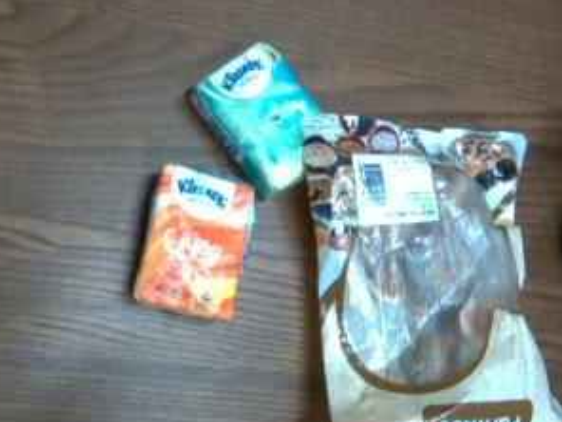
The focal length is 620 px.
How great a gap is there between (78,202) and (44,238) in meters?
0.027

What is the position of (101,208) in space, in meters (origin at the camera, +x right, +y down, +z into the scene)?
(-0.099, -0.002, 0.329)

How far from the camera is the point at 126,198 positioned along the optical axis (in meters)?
0.335

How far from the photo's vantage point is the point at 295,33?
1.295 ft

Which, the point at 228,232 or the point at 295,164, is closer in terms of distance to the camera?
the point at 228,232

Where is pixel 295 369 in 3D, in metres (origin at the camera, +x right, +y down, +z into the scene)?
(0.007, 0.091, 0.353)

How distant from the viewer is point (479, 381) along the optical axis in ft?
1.110

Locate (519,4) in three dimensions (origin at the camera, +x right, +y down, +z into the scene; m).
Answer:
(0.162, -0.142, 0.465)

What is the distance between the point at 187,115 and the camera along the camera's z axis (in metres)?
0.358

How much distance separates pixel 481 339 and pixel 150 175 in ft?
0.663

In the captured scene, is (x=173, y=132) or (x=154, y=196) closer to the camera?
(x=154, y=196)

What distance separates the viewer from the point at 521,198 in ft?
1.425

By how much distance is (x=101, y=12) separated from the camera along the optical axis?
35.0 centimetres

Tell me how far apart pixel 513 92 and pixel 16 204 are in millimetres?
333

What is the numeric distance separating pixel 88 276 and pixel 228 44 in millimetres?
162

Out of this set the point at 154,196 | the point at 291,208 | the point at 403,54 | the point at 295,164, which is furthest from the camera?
the point at 403,54

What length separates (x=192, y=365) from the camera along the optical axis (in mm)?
332

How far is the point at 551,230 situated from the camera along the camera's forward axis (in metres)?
0.438

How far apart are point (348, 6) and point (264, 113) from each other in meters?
0.115

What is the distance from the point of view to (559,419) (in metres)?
0.359

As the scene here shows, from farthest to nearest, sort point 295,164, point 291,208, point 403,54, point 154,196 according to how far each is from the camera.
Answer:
1. point 403,54
2. point 291,208
3. point 295,164
4. point 154,196

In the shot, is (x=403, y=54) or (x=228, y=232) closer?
(x=228, y=232)

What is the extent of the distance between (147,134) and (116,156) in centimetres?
2.2
